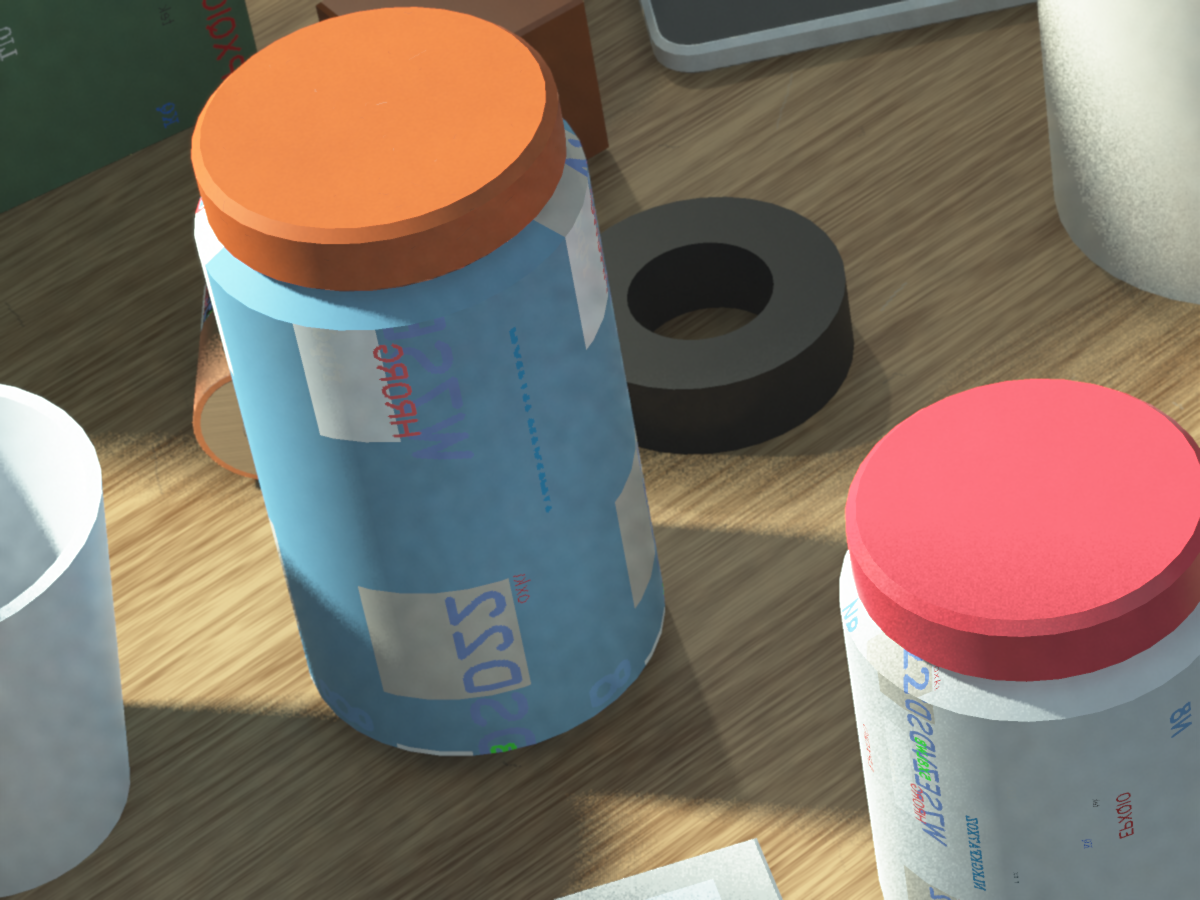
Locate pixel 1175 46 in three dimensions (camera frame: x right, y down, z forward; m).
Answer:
(0.118, -0.083, 0.887)

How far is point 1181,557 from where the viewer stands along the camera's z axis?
737 millimetres

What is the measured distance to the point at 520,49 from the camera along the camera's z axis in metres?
0.802

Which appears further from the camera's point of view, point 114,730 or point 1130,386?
point 1130,386

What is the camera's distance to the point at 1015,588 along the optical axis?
0.736 meters

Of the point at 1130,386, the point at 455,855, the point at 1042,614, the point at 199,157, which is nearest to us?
the point at 1042,614

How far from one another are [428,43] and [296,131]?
3.3 centimetres

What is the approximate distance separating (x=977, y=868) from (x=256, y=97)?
0.640 ft

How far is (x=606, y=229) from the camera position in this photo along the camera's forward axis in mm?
979

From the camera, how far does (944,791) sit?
0.761 m

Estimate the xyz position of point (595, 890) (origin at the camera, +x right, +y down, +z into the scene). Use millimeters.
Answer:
(-1, 81, 796)

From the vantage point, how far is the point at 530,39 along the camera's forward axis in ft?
3.173

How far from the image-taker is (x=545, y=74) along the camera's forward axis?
0.796m

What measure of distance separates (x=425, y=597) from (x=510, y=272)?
0.076m

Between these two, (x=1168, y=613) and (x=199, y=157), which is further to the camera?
(x=199, y=157)

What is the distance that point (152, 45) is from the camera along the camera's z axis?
1.009 meters

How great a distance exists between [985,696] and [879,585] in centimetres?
2.6

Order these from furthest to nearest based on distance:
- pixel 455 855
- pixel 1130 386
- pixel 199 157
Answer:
pixel 1130 386 > pixel 455 855 > pixel 199 157

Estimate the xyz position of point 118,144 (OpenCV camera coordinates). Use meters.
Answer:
(-0.114, -0.072, 1.020)

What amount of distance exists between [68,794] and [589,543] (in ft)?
0.372

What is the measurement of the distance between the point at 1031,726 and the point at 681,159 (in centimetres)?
28.3

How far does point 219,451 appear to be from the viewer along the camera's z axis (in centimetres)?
92.6
